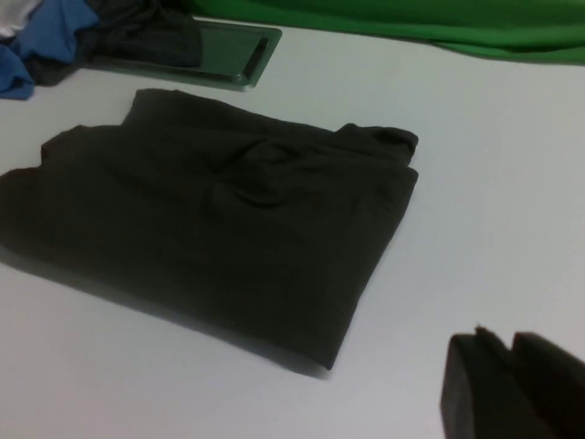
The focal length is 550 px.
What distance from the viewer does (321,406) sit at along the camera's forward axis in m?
0.388

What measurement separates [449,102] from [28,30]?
0.494 metres

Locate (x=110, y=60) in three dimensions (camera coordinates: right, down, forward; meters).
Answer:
(-0.220, -0.193, 0.675)

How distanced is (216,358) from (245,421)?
5.4 centimetres

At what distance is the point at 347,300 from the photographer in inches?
16.78

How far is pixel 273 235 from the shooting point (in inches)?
17.49

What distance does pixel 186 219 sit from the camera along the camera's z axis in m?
0.463

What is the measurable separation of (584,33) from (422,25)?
0.165 meters

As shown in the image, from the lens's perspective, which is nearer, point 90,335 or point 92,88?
point 90,335

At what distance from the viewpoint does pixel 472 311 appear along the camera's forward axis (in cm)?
41.8

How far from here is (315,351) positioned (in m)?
0.401

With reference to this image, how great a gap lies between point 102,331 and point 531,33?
0.518 m

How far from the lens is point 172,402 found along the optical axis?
1.323 feet

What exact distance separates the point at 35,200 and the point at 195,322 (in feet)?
0.622

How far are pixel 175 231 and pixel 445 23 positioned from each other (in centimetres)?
39.0

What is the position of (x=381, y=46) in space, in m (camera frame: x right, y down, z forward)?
(0.102, -0.199, 0.640)

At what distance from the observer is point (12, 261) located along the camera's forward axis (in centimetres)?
51.0

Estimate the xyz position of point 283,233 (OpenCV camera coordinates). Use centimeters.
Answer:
(-0.8, 1.2, 44.5)

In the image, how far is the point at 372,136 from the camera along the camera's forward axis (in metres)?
0.518

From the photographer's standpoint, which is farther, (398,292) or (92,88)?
(92,88)
